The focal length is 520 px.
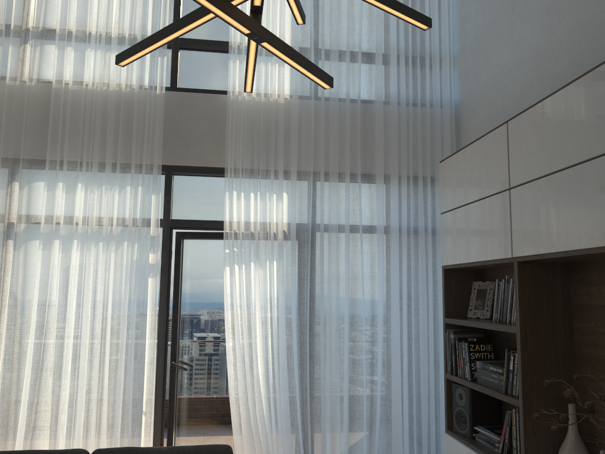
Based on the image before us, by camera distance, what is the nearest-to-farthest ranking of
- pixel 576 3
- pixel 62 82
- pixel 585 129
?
pixel 585 129 → pixel 576 3 → pixel 62 82

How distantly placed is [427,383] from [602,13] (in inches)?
108

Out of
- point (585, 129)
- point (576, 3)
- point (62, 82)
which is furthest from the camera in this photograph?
point (62, 82)

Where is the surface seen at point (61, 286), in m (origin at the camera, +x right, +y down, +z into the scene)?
(-1.74, 0.43, 3.79)

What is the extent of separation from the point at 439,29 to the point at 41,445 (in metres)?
4.58

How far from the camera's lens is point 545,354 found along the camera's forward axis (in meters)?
2.85

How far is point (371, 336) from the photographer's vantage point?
4176 mm

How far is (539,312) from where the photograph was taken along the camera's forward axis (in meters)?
2.88

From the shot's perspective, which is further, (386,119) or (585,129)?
(386,119)

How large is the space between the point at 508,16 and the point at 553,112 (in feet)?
4.84

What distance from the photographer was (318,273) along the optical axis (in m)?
4.10

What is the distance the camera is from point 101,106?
13.2ft

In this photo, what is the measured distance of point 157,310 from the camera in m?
3.90

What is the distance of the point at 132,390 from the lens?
3.79 metres

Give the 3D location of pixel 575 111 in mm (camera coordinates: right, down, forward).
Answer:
(1258, -532, 2411)

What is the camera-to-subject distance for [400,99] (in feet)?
14.4

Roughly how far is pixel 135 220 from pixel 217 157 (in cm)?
83

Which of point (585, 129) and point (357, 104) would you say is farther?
point (357, 104)

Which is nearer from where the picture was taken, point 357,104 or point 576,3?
point 576,3

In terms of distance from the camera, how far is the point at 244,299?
4020 millimetres

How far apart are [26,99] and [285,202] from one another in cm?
211

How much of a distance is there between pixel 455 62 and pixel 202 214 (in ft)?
8.35

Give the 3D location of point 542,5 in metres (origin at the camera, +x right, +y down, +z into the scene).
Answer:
(1.51, -1.39, 3.29)
